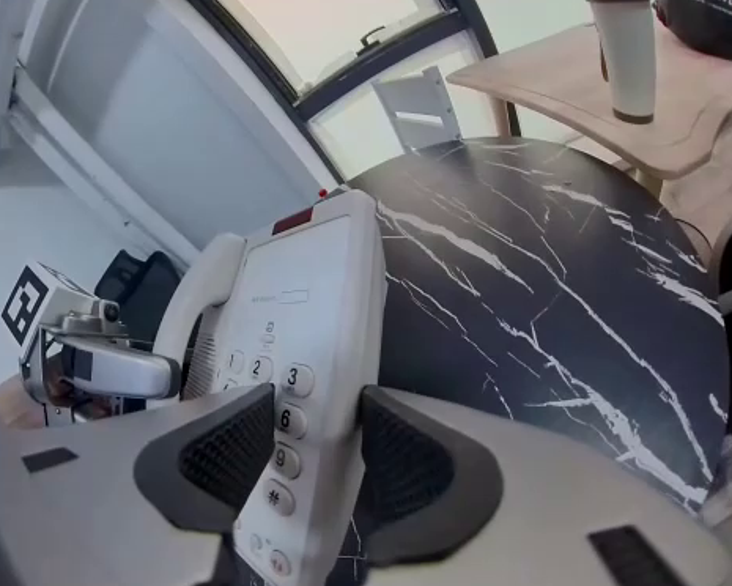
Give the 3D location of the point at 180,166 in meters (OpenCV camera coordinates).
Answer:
(-0.770, -0.539, 0.731)

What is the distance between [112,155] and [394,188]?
1281 millimetres

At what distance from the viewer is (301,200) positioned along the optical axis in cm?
95.0

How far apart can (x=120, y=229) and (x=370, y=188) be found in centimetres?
114.0

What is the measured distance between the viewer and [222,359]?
0.119 metres

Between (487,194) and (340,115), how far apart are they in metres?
0.987

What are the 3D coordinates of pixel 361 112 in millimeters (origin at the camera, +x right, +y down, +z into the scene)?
(9, -848, 957)

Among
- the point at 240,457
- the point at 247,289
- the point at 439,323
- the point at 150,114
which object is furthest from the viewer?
the point at 150,114

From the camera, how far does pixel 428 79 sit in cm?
38.1

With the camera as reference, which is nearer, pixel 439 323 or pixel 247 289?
pixel 247 289

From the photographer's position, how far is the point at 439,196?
0.367m

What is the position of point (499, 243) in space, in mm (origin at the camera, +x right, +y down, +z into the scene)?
(159, -55, 268)

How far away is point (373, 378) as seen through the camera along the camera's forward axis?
0.107 metres

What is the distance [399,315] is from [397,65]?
1149 millimetres

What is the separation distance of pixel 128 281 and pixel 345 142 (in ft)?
4.243

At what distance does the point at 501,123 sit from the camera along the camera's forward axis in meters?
0.693

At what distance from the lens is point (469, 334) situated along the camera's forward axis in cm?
23.2

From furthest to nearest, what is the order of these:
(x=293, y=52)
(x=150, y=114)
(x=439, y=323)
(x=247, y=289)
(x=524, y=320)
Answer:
(x=293, y=52)
(x=150, y=114)
(x=439, y=323)
(x=524, y=320)
(x=247, y=289)

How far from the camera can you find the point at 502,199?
0.980 ft

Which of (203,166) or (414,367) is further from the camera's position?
(203,166)

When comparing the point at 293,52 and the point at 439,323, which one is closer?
the point at 439,323

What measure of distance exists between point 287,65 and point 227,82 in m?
0.392

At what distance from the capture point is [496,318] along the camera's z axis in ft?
0.744
